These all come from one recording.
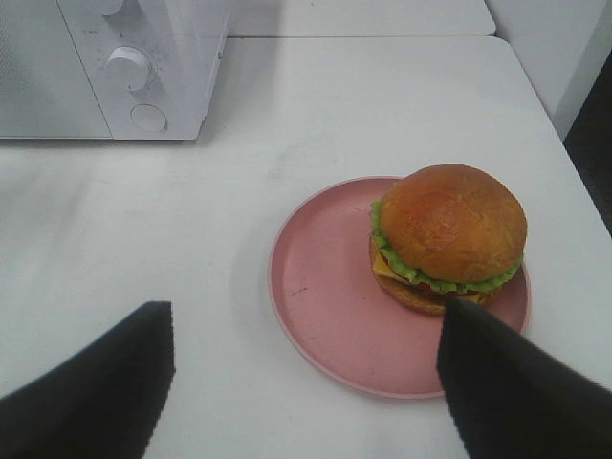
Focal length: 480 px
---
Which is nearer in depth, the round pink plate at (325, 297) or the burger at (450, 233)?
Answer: burger
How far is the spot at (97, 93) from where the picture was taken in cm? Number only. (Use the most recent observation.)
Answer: 47.6
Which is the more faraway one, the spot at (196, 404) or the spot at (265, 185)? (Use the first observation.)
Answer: spot at (265, 185)
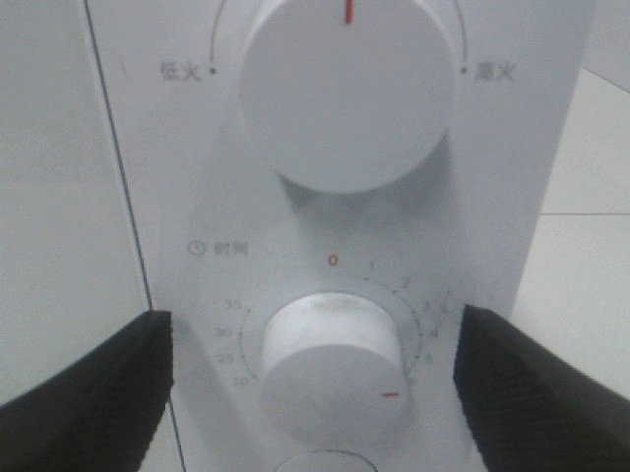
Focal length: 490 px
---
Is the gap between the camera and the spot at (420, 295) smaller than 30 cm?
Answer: yes
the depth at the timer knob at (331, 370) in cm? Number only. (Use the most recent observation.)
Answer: 11.4
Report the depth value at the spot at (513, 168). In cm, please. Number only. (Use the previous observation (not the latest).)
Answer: 50.6
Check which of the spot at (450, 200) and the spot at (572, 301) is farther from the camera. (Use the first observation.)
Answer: spot at (572, 301)
